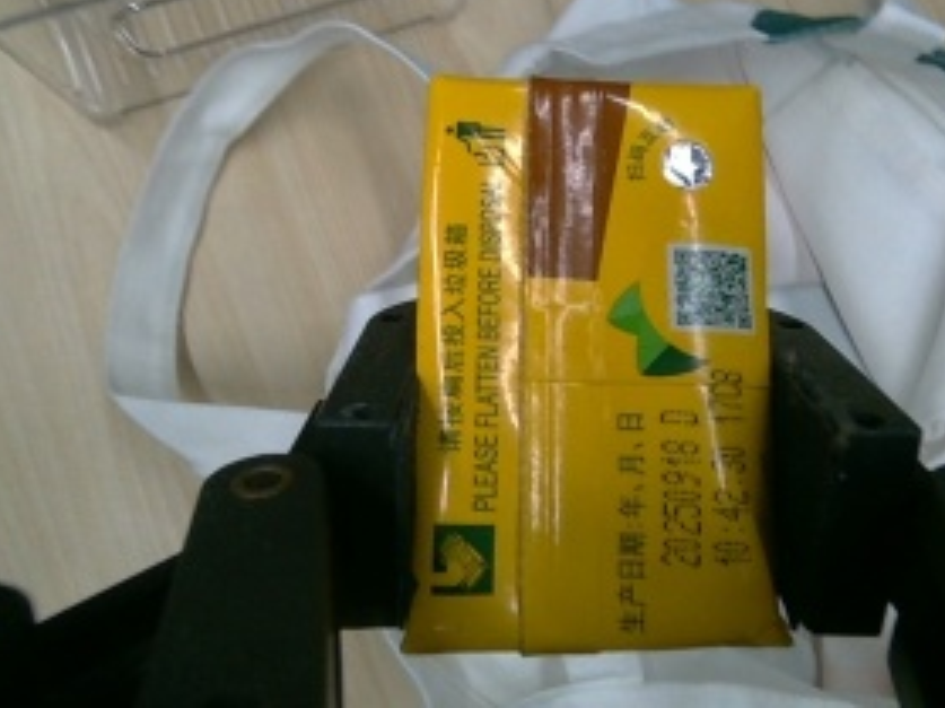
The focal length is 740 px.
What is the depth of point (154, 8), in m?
0.28
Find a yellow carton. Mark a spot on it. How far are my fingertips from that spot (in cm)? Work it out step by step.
Where the fingertips would meet: pixel (569, 344), depth ≈ 11.2 cm
Yellow carton: pixel (594, 333), depth ≈ 8.3 cm
Ahead = object depth - fingertip depth = 8.3 - 11.2 = -2.9 cm
Right of the fingertips ≈ 0.1 cm
Down from the fingertips ≈ -0.3 cm
Straight-line distance = √(ahead² + right² + down²) = √((-2.9)² + 0.1² + (-0.3)²) = 2.9 cm
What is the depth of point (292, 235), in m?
0.28
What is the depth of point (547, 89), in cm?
8.6
